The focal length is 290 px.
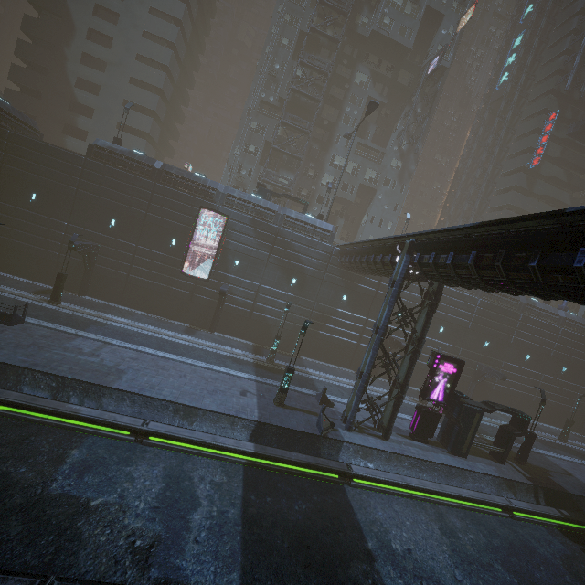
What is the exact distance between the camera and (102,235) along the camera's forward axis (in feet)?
87.5

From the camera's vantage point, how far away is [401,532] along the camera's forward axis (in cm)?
1260

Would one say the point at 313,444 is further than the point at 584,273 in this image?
Yes

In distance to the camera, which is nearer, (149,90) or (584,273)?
(584,273)

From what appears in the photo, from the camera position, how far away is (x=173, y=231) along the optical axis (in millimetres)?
27703

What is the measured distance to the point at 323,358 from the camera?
3141 cm

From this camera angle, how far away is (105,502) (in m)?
9.66

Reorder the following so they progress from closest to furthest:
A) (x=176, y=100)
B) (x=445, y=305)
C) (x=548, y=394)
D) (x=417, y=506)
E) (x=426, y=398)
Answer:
(x=417, y=506)
(x=426, y=398)
(x=445, y=305)
(x=548, y=394)
(x=176, y=100)

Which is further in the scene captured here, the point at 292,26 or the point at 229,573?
the point at 292,26

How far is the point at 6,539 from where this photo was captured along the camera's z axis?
7.79 metres

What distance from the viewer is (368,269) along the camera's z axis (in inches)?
905

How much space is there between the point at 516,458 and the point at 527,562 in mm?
10034

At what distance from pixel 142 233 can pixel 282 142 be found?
23767 millimetres

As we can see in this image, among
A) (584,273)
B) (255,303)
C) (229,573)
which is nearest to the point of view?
(584,273)

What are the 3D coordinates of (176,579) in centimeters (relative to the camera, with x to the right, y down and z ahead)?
(-322, 801, 815)

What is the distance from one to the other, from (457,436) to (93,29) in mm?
58313

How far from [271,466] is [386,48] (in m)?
52.6

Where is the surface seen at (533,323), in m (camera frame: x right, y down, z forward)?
(28.46, 3.62, 34.56)

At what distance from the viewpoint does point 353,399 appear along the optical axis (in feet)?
60.2

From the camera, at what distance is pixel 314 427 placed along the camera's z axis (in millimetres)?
16859

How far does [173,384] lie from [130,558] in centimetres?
874

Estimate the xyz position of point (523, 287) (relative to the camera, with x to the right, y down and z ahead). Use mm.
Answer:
(8495, -185, 10766)

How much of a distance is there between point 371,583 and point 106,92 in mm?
52629
